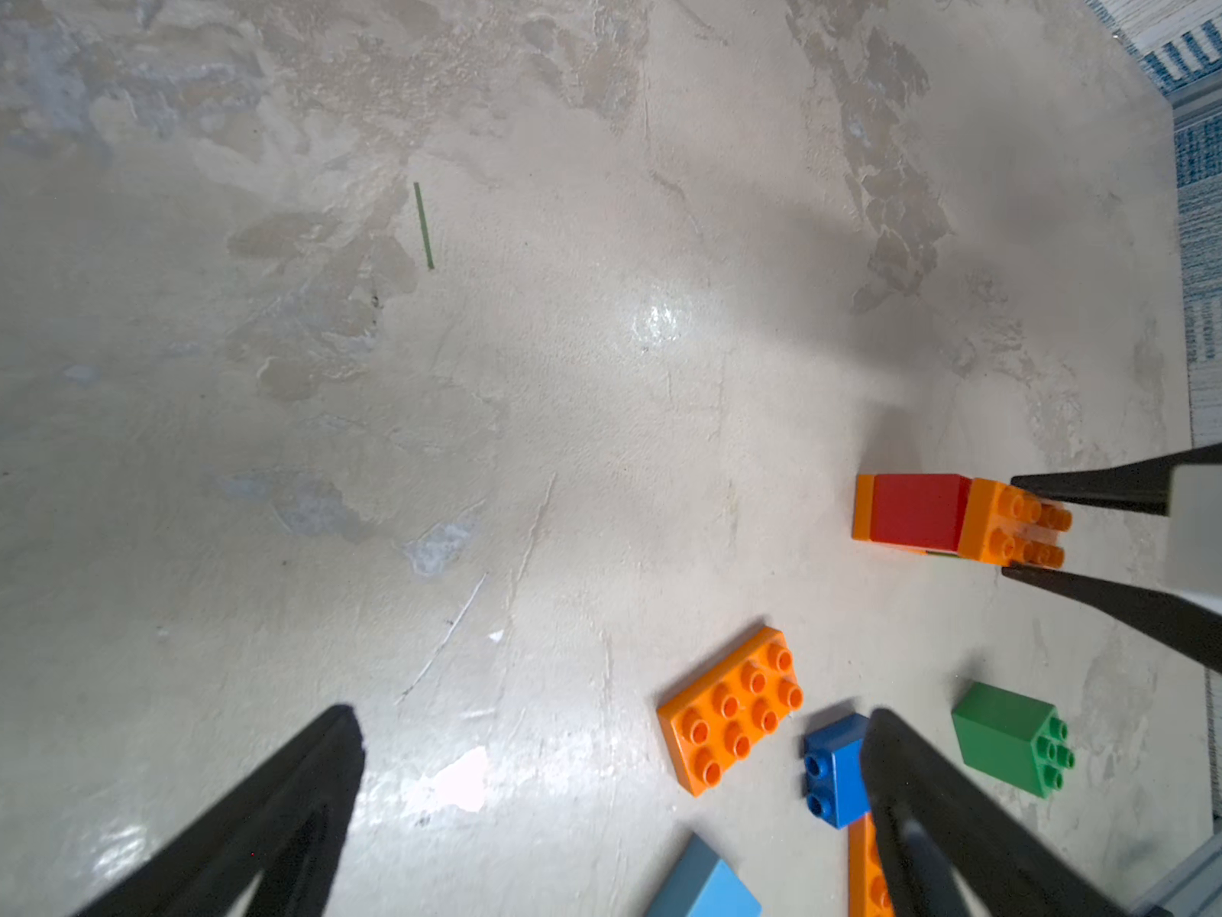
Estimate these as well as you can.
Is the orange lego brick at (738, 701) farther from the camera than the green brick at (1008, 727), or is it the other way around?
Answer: The green brick is more distant.
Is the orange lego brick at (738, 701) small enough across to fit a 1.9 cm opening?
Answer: no
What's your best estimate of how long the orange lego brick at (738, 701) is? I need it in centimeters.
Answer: Around 6.0 cm long.
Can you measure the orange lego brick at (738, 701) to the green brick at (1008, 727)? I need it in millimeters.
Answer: Straight line: 179 mm.
